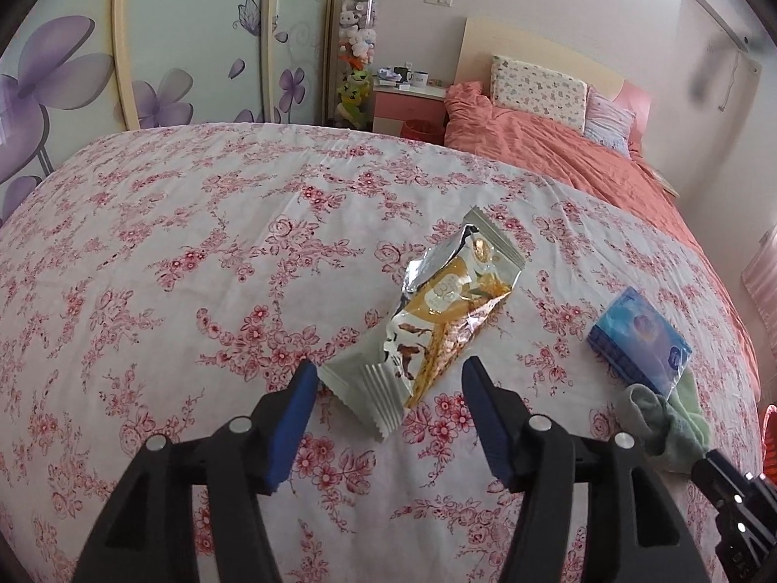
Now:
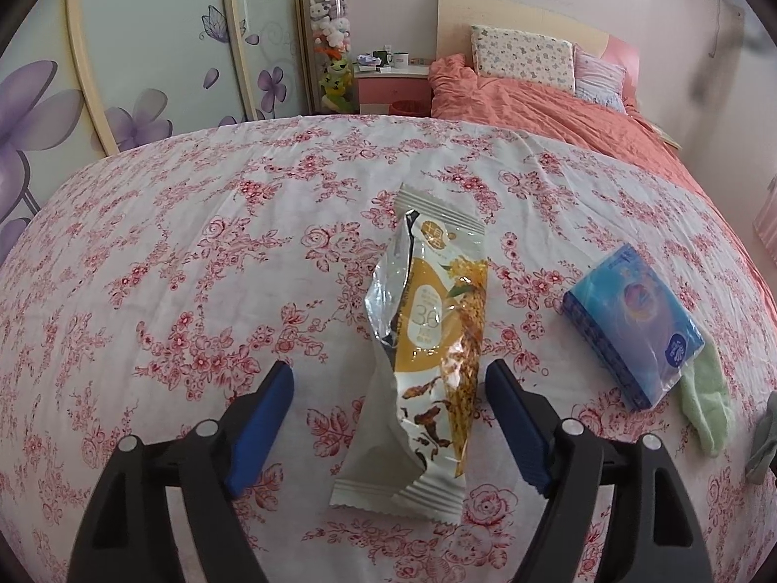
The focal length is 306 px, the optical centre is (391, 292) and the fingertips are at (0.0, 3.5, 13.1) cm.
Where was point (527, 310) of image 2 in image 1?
[557, 335]
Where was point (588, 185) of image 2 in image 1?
[601, 235]
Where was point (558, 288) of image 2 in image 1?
[579, 320]
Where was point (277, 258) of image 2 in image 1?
[354, 266]
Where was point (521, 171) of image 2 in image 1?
[549, 216]
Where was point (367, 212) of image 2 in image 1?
[430, 237]
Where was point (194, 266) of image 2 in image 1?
[263, 261]
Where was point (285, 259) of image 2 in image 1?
[361, 269]
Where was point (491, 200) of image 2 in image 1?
[527, 241]
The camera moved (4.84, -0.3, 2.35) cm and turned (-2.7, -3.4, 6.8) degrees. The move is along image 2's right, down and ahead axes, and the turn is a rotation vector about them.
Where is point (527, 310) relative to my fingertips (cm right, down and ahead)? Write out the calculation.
In image 1: (557, 335)
Lens distortion: too large to triangulate
Depth ≈ 13.9 cm
Right of the camera ≈ 6.7 cm
Down from the camera ≈ 0.9 cm
Offset = (right, down, depth) − fingertips = (6.7, 0.9, 13.9) − (0.0, 3.5, 13.1) = (6.7, -2.6, 0.8) cm
Between the fingers? no
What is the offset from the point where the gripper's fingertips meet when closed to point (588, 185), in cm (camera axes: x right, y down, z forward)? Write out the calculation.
In image 1: (601, 235)
Lens distortion: too large to triangulate
Depth ≈ 21.4 cm
Right of the camera ≈ 17.2 cm
Down from the camera ≈ -9.3 cm
Offset = (right, down, depth) − fingertips = (17.2, -9.3, 21.4) − (0.0, 3.5, 13.1) = (17.2, -12.8, 8.3) cm
Between the fingers? no
